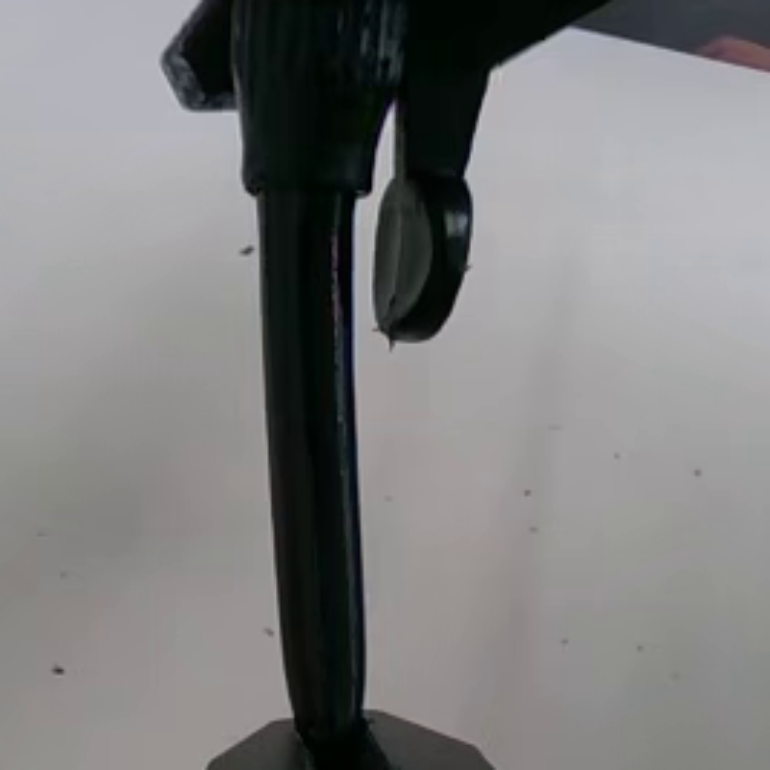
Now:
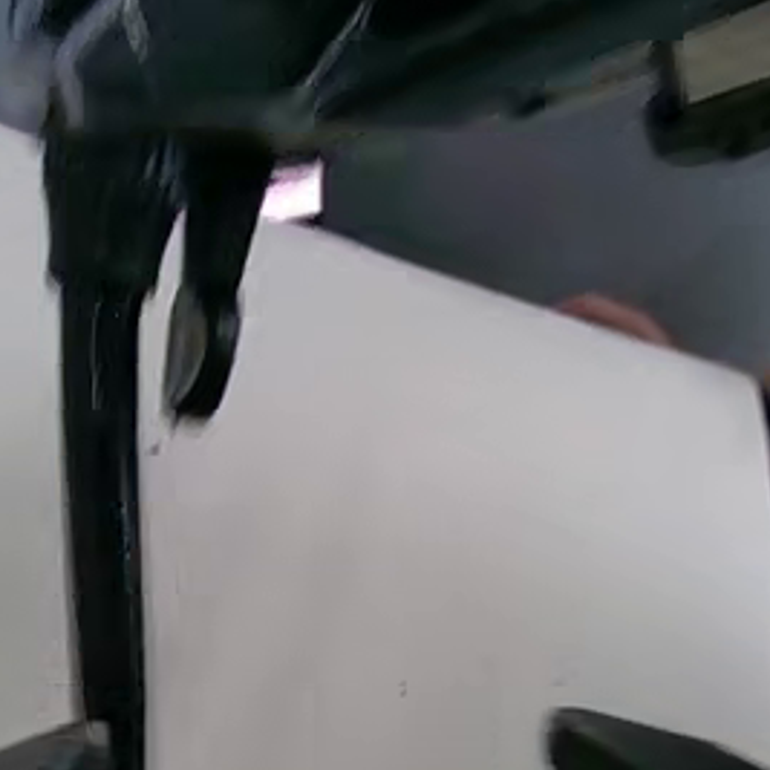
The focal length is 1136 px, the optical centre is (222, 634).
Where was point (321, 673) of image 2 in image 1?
[444, 472]
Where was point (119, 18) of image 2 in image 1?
moved
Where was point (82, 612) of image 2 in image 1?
moved
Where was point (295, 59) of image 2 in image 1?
moved
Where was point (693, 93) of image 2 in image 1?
on the gripper
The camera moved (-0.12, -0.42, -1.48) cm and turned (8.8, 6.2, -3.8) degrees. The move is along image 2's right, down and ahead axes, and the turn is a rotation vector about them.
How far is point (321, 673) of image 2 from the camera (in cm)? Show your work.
In image 1: (444, 472)
Lens distortion: small
Corrected for the turn = (444, 472) rotated by (-8.8, -6.2, 3.8) degrees = (321, 659)
Disparity in y = 659 - 673 = -14 px
Pixels from centre = 659 - 634 = 25 px
Depth = (focal length * move down - pixels from centre * move ahead) / disparity = (1136 * (-0.42) - 25 * (-1.48)) / (-14) = (-477.12 - (-37)) / (-14) = -440.12 / (-14) = 31.4 cm
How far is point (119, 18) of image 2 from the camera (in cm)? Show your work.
In image 1: it moved, so can't triangulate
Depth: about 7.8 cm
